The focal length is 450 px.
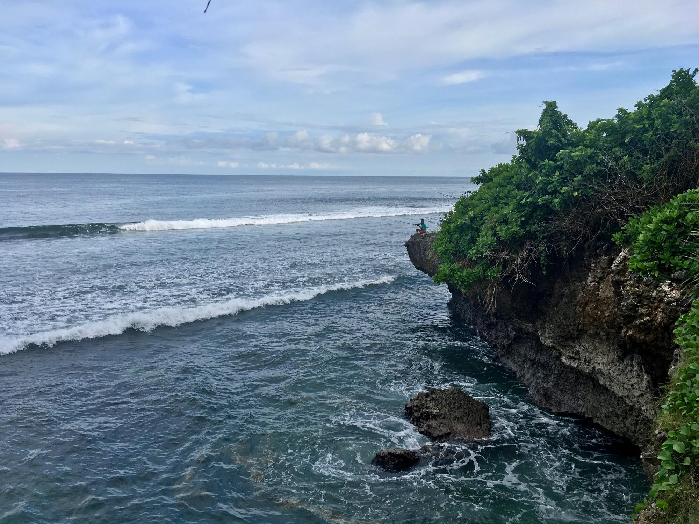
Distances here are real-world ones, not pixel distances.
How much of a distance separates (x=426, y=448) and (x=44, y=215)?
167ft

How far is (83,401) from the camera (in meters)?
12.1

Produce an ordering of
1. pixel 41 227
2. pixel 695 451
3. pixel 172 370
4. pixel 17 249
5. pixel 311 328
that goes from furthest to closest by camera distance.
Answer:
1. pixel 41 227
2. pixel 17 249
3. pixel 311 328
4. pixel 172 370
5. pixel 695 451

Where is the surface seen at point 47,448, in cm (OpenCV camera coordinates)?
(-670, 412, 1006)

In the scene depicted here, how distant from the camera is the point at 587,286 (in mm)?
10070

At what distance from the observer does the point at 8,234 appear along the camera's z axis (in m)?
35.5

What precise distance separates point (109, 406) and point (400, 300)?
12.8 metres

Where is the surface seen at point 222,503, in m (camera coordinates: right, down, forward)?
(-2.37, 4.50, 8.45)

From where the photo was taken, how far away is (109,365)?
14195mm

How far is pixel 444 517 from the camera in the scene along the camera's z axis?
808 centimetres

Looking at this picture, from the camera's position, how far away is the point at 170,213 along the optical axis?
171 ft

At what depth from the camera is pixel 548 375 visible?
40.0 feet

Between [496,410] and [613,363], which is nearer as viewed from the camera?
[613,363]

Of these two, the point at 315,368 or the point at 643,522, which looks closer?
the point at 643,522

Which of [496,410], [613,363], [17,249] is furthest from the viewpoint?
[17,249]

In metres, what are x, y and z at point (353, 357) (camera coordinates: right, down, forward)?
(0.13, 3.11, 14.75)

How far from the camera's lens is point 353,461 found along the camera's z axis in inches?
379

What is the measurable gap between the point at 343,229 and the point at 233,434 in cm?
3278

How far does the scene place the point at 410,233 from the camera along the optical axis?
41.5 meters

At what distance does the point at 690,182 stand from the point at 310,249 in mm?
24584

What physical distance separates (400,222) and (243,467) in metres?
41.1

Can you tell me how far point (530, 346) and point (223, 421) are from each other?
877cm

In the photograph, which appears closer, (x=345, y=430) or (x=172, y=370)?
(x=345, y=430)
